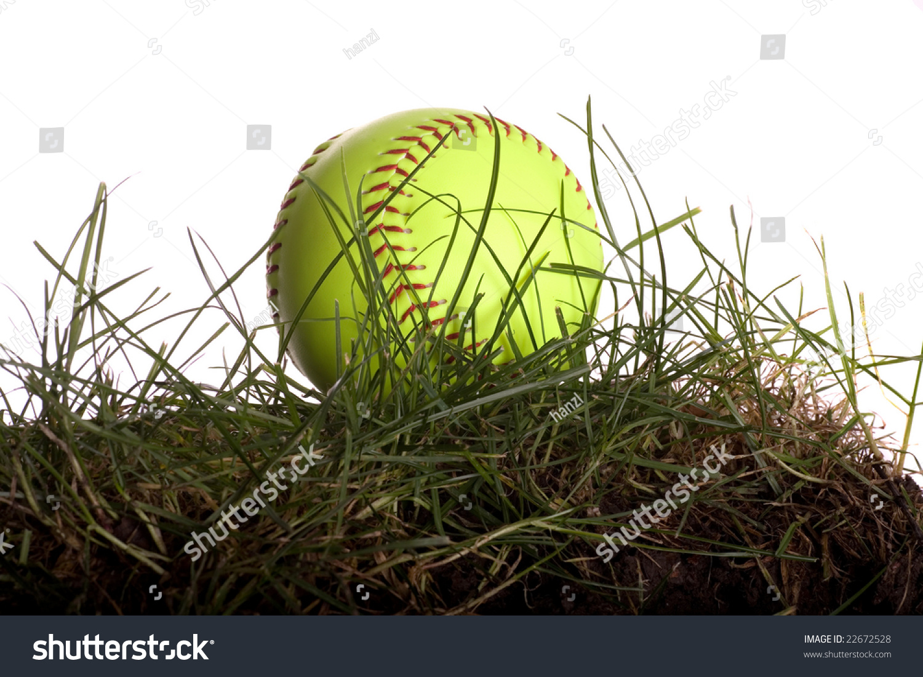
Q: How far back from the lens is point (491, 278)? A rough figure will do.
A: 35 centimetres or so.
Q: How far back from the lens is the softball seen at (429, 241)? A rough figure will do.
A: 36 centimetres or so.
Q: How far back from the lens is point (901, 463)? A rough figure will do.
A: 32 centimetres or so.
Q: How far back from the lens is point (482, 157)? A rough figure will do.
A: 37 centimetres or so.
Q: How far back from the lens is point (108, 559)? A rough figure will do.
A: 27 centimetres or so.
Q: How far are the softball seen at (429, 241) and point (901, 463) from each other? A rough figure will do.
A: That's roughly 14 centimetres.
